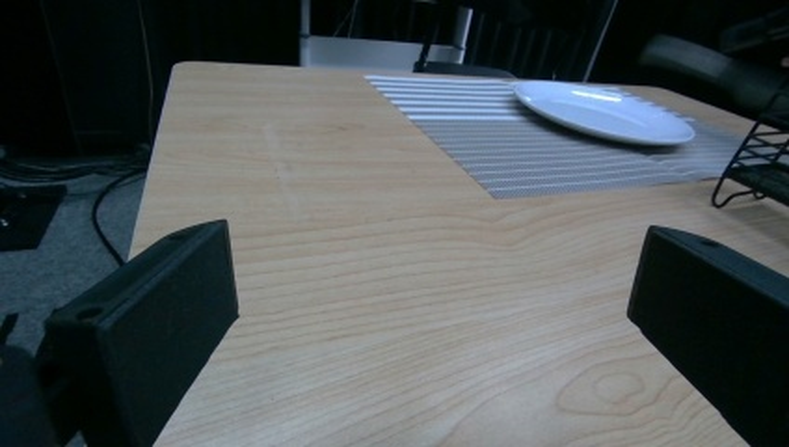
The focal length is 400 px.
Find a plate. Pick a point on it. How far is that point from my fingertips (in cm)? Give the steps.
Where the fingertips would meet: pixel (431, 246), depth: about 11.2 cm
Plate: pixel (603, 112), depth: about 50.2 cm
Ahead = object depth - fingertip depth = 50.2 - 11.2 = 39.0 cm
Right of the fingertips: about 25.4 cm
Down from the fingertips: about -14.5 cm
Total distance = sqrt(ahead^2 + right^2 + down^2) = sqrt(39.0^2 + 25.4^2 + (-14.5)^2) = 48.7 cm
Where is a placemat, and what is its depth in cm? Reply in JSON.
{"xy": [527, 157], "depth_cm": 35.6}
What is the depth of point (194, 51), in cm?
177.3
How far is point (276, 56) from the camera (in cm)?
188.0
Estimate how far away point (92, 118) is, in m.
1.16
